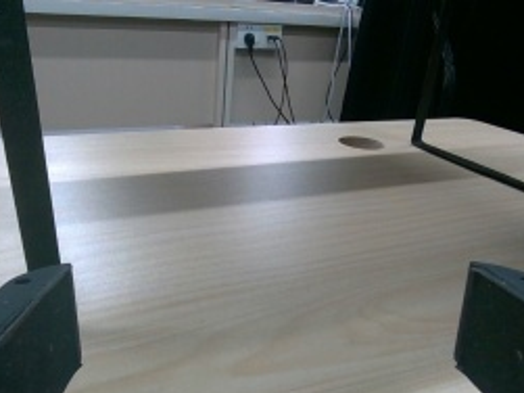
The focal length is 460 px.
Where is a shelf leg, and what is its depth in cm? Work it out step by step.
Pixel: (19, 134)
Edges: (3, 135), (40, 129)
Span in the image = √((40 − 3)² + (135 − 129)²) = 37 px
Actual span ≈ 1.0 cm
Depth = focal length × actual span / span in the image = 460 × 1.0 / 37 = 12.4 cm
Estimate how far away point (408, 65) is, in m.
1.31
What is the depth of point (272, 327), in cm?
17.6
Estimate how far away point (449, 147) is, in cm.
42.6
